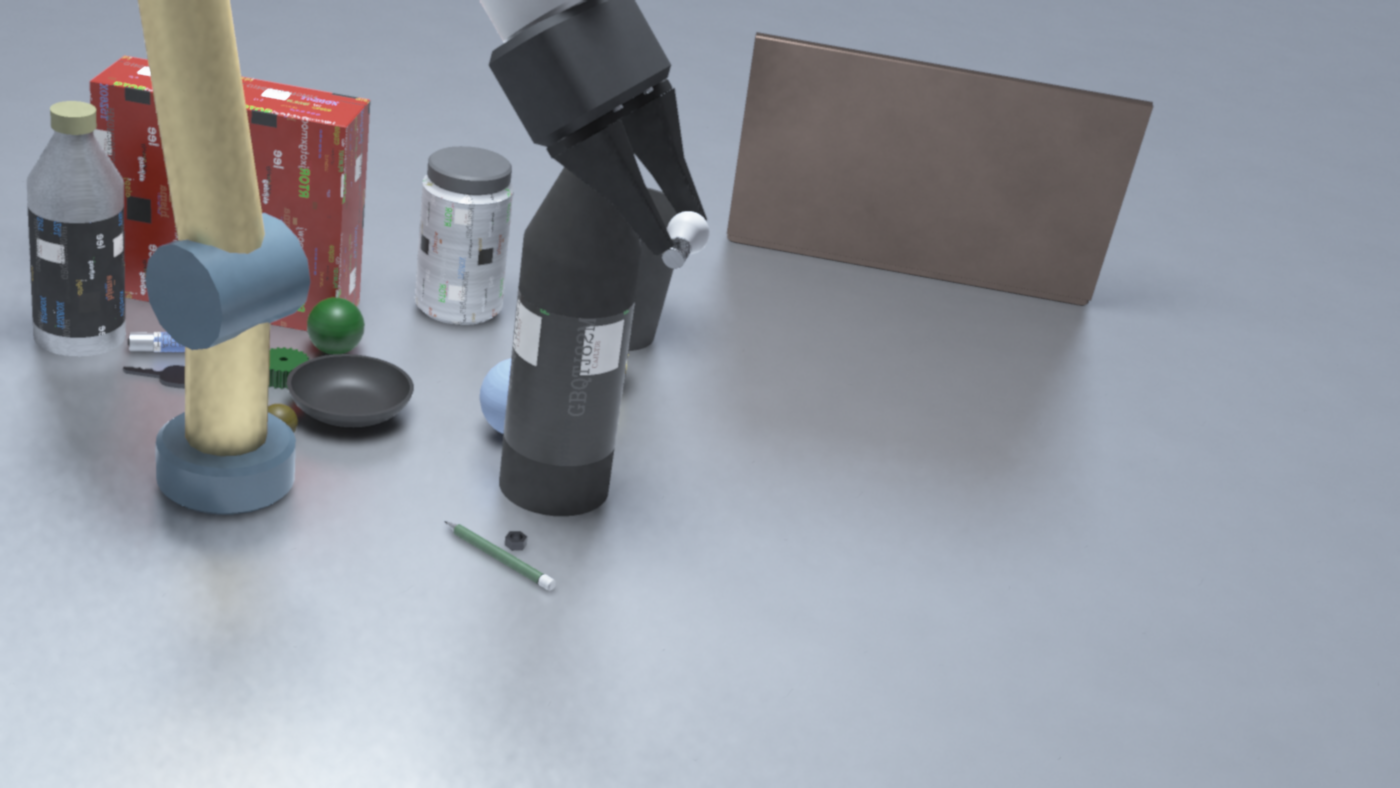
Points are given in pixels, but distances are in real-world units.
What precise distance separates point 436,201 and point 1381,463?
2.546 feet

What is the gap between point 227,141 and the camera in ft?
3.510

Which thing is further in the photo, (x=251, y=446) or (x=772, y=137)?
(x=772, y=137)

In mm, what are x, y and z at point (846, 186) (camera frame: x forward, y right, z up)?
(1583, 129, 182)

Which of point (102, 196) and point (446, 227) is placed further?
point (446, 227)

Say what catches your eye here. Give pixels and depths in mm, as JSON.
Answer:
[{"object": "battery", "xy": [153, 342], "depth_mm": 1317}, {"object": "bowl", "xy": [350, 389], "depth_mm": 1309}]

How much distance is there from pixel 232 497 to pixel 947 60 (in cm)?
131.1

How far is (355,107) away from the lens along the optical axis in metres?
1.335

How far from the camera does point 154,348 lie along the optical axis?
131.9 cm

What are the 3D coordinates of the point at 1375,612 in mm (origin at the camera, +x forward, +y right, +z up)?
(1247, 467, -151)

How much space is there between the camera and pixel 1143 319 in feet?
5.319

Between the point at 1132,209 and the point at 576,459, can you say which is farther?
the point at 1132,209

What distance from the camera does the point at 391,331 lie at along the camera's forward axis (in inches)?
55.28

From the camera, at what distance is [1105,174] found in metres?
1.534

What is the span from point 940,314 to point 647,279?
1.007 ft

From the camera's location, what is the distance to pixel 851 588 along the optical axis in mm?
1184

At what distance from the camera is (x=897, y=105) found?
4.996 ft

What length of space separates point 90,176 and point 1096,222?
830 millimetres
